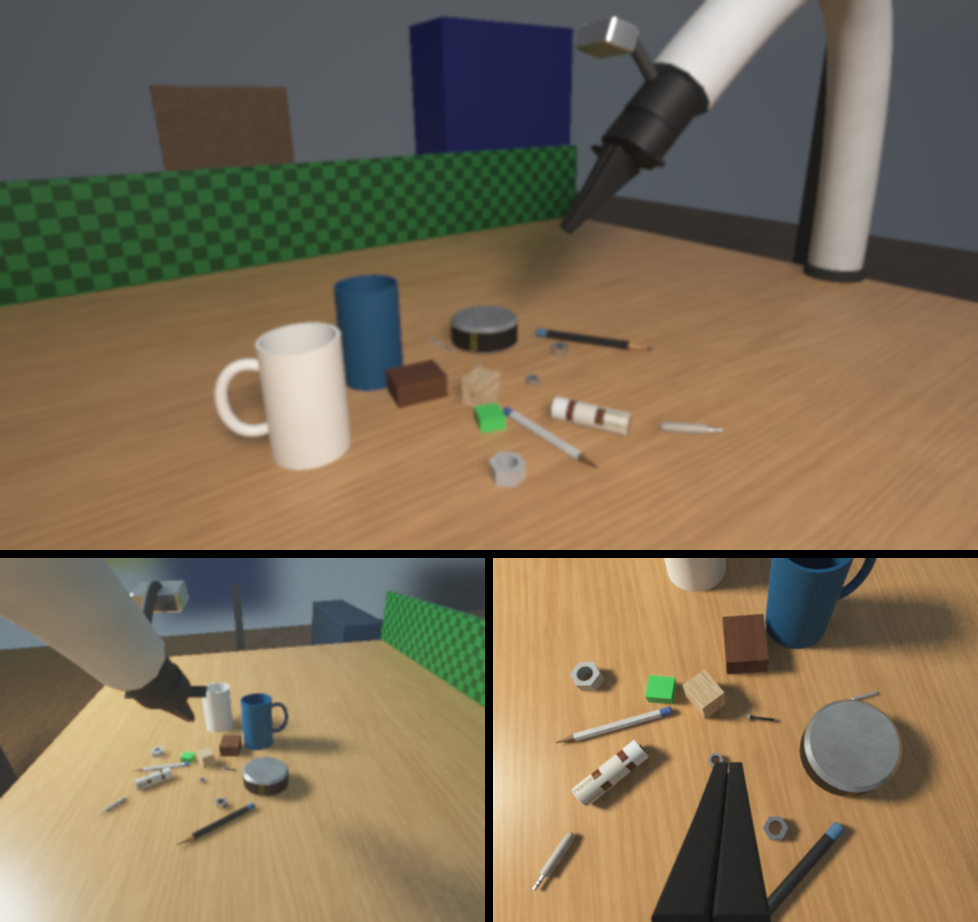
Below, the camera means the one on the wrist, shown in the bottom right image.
The nut at pixel (783, 828) is the target. How far do I shift sideways and vertically to align (centimeters)? You'd go 4.3 cm to the right and 11.5 cm down.
The marker at pixel (804, 866) is the target. How far do I shift sideways and vertically to align (centimeters)? You'd go 6.0 cm to the right and 13.7 cm down.
The battery is the target. How far do I shift sideways and vertically to align (centimeters)? You'd go 11.1 cm to the left and 7.5 cm down.
What's the approach distance from the fingertips to the battery (centimeters)? About 12.0 cm, forward only.
